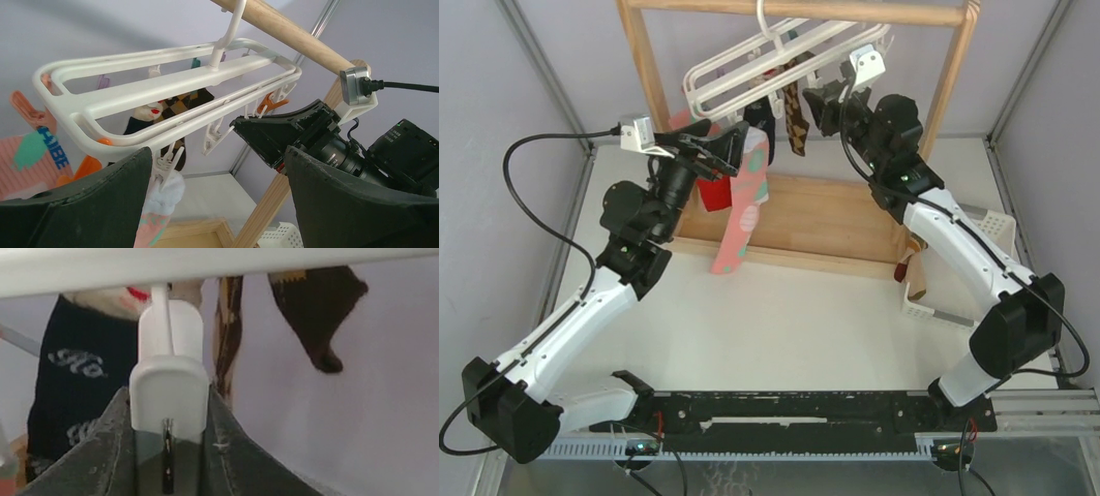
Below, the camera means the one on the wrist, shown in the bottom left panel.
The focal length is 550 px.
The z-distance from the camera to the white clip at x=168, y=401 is 4.5in.
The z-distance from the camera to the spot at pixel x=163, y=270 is 4.8in.
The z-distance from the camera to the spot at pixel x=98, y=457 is 3.8in.
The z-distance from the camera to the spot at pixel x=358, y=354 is 20.3in.
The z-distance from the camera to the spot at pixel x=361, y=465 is 23.8in.
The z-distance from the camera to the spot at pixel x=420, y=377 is 19.7in.
